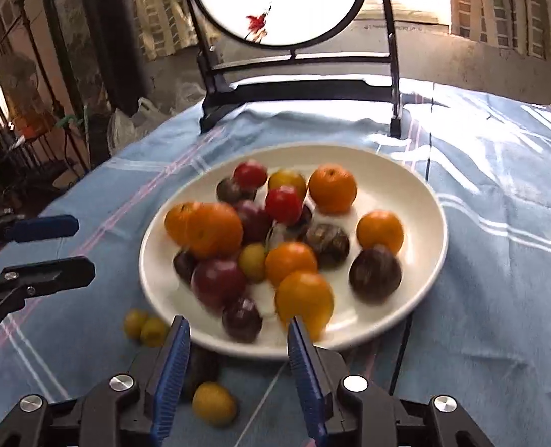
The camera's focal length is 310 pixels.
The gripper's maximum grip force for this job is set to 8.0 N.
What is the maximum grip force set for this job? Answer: The maximum grip force is set to 8.0 N.
Which sits in front relative to the camera, pixel (181, 325) or pixel (134, 45)? Return JSON. Answer: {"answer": "pixel (181, 325)"}
Compare the depth of the tomatoes at (250, 174) and pixel (176, 135); which is closer to the camera? Return JSON. Answer: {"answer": "tomatoes at (250, 174)"}
Please tell me the depth of pixel (263, 287) as seen from the camera. Measure in cm. Return JSON. Answer: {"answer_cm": 23.2}
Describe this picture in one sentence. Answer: A white bowl of small round orange, red and dark purple produce sits on a blue cloth, with a few more pieces lying in front of it, near dark gripper fingers and a round mirror-like object on a black stand.
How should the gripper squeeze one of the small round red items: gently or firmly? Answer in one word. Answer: Gently
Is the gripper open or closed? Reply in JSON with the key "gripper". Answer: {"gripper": "open"}
